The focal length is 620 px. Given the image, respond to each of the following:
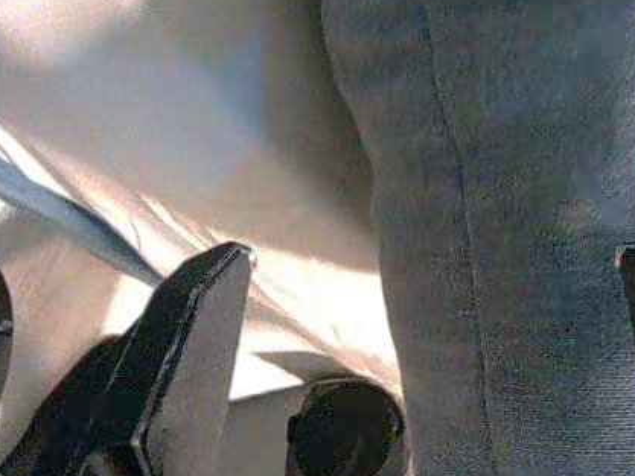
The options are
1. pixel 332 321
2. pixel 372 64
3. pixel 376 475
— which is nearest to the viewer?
pixel 372 64

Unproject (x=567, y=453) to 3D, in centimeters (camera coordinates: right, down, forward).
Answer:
(4.9, 4.3, 12.0)

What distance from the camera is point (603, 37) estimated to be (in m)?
0.11

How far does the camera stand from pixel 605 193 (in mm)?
113

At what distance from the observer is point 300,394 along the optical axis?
439mm

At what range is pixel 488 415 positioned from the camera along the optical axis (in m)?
0.13

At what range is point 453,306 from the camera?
13.6 cm

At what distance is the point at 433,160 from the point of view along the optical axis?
0.13m

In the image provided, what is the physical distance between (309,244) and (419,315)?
100mm

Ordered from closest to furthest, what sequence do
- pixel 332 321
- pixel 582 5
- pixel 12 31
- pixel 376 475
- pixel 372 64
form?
pixel 582 5
pixel 372 64
pixel 12 31
pixel 332 321
pixel 376 475

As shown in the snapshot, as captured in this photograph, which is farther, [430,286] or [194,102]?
[194,102]

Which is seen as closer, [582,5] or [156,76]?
[582,5]

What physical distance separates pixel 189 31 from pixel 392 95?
2.91 inches

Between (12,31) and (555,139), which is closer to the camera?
(555,139)

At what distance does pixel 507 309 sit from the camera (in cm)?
12.6

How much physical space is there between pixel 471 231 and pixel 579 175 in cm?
2.6

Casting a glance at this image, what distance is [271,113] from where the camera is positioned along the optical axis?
19.1cm

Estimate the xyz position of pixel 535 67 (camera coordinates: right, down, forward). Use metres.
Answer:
(0.043, -0.034, 0.116)

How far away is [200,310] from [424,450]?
8.2 centimetres

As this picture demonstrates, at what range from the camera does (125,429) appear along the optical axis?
73 mm

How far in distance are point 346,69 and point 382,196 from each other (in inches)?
1.50

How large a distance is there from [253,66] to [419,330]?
9.2cm

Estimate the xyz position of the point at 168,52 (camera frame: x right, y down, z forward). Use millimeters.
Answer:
(-43, -54, 179)
